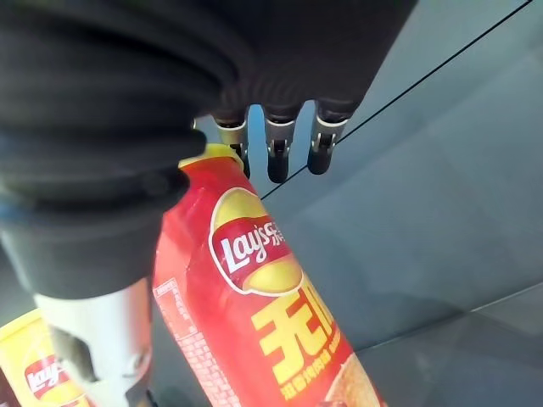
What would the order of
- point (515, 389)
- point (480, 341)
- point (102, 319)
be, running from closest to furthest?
1. point (102, 319)
2. point (515, 389)
3. point (480, 341)

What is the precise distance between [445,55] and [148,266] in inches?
12.38

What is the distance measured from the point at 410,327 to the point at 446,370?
61 millimetres

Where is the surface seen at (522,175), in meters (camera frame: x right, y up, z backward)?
(0.233, 0.038, -0.231)

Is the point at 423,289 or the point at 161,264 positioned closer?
the point at 161,264

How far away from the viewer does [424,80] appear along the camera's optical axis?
253mm

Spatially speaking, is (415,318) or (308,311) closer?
(308,311)

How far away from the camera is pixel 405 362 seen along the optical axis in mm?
256

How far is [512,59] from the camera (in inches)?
8.86

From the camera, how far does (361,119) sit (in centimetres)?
27.9

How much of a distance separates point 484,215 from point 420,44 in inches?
6.78

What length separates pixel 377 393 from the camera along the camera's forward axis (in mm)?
95

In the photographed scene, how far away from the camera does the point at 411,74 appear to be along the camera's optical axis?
257mm

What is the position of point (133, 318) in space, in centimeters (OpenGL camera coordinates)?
(-3.0, -2.4, -6.4)

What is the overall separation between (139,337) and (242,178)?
0.062 metres

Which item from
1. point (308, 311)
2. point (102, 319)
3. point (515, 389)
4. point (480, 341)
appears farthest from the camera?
point (480, 341)

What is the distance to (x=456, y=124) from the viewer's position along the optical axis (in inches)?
9.73

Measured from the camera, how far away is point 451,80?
0.245m

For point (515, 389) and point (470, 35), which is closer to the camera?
point (515, 389)

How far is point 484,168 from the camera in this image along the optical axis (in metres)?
0.242

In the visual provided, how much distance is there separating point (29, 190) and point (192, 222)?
4.6cm

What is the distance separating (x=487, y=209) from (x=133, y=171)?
30.5cm

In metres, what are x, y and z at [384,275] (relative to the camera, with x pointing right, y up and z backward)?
(0.136, -0.062, -0.286)
